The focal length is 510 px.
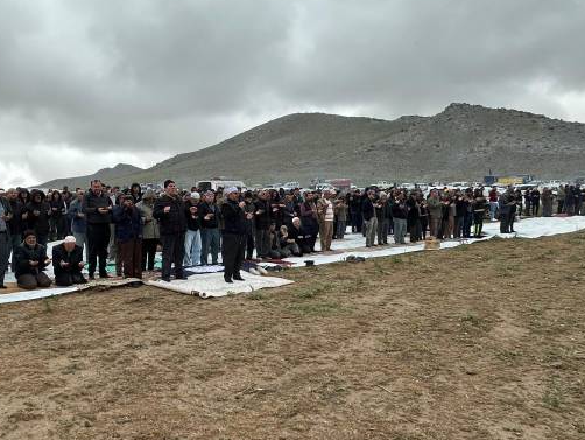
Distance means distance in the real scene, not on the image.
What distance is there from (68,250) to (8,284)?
4.84ft

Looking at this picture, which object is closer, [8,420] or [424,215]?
[8,420]

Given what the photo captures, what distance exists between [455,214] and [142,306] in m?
16.4

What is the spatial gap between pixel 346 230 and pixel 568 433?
18317 mm

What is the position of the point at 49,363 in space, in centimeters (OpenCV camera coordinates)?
(-290, 173, 563)

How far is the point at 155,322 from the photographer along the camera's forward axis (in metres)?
7.72

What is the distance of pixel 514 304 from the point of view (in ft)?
32.7

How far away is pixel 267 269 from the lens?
1319 cm

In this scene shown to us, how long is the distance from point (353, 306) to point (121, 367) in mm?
4640

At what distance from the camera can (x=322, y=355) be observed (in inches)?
258

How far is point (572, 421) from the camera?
5.27 metres

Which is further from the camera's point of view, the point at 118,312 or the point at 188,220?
the point at 188,220

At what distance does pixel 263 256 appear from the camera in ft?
48.6

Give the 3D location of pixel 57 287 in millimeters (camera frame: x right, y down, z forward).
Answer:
(-4968, 1457, 10027)

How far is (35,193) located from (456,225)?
16985mm

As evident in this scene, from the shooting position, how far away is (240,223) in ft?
35.7

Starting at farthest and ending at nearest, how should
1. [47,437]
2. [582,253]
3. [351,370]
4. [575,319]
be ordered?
[582,253], [575,319], [351,370], [47,437]

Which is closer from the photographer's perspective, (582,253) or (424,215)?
(582,253)

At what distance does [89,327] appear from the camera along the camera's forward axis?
23.8ft

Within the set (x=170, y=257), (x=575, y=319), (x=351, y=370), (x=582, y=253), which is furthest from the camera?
(x=582, y=253)

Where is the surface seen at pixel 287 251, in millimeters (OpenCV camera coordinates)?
(-299, 1001, 15712)

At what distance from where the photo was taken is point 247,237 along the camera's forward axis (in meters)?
13.8

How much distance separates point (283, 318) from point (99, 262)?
18.5ft
